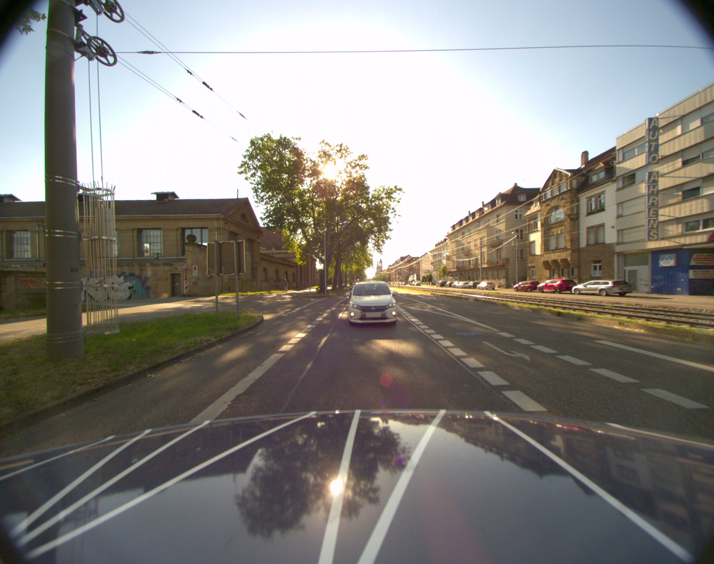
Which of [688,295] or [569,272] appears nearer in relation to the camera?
[688,295]

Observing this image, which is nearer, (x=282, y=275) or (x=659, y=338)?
(x=659, y=338)

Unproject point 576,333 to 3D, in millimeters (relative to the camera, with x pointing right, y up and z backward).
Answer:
(6066, -1337, -6959)

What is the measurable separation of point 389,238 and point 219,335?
36320 mm

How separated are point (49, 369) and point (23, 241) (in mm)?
37039

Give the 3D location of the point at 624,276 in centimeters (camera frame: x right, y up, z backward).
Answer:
(2722, 81, -2568)

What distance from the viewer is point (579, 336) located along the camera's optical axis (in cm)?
659

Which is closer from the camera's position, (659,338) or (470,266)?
(659,338)

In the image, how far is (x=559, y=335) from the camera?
6923 millimetres

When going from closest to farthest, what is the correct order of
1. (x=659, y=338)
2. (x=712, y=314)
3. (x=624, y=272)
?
(x=659, y=338) < (x=712, y=314) < (x=624, y=272)

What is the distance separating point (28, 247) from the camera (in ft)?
89.4

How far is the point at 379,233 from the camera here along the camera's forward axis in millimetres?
38307

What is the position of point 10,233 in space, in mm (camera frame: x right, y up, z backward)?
(-35694, 5304, -25719)

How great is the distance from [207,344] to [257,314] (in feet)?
17.3

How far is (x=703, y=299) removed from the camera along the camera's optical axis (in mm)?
18279

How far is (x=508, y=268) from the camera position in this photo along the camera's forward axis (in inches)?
1825

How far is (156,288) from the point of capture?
21096 mm

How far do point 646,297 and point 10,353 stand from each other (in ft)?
115

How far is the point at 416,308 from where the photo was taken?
13.9 metres

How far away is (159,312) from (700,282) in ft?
126

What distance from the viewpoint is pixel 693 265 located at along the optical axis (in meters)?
20.4

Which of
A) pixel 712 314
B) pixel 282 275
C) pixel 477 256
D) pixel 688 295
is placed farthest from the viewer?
pixel 477 256

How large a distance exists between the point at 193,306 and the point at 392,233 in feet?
111
